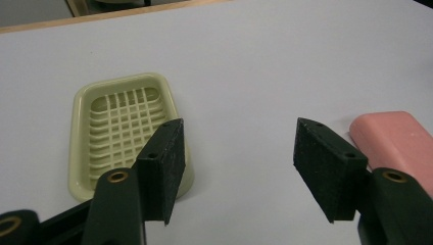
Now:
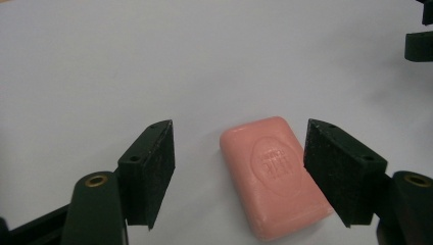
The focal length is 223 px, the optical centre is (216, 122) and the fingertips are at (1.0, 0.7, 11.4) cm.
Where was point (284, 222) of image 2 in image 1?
[428, 180]
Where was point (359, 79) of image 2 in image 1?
out of view
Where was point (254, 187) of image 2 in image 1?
[397, 154]
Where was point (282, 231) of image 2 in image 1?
[429, 188]
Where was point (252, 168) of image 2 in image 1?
[393, 142]
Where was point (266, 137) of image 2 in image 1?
[397, 123]
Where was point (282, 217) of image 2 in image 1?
[426, 178]
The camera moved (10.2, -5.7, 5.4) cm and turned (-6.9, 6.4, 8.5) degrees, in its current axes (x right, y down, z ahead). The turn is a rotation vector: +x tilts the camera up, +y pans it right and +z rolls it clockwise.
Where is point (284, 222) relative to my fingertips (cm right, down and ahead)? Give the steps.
In image 1: (428, 180)
Lens distortion: small
Without the rotation = (428, 180) rotated by (6.9, -6.4, -8.5) degrees = (386, 122)
Parallax in x = 386 - 284 = 102 px
Pixels from centre = 386 - 216 = 170 px
Depth = (focal length × move right - pixels from centre × move ahead) / parallax = (223 × 10.2 - 170 × 5.4) / 102 = (2274.6 - 918) / 102 = 1356.6 / 102 = 13.3 cm
Right of the camera = (x - centre x) × depth / focal length = (284 - 216) × 13.3 / 223 = 4.1 cm
Down from the camera = (y - centre y) × depth / focal length = (222 - 122) × 13.3 / 223 = 6.0 cm
From the fingertips = (right, down, depth) - fingertips = (4.1, 6.0, 13.3) - (1.0, 0.7, 11.4) = (3.1, 5.3, 1.9) cm
Between the fingers? no
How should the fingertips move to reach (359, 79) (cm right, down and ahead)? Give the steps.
In image 1: out of view, so can't triangulate
Depth by eye ≈ 22.9 cm
Right of the camera ≈ 14.9 cm
Down from the camera ≈ -4.5 cm
From the fingertips = (right, down, depth) - fingertips = (14.9, -4.5, 22.9) - (1.0, 0.7, 11.4) = (13.9, -5.2, 11.5) cm
Between the fingers? no
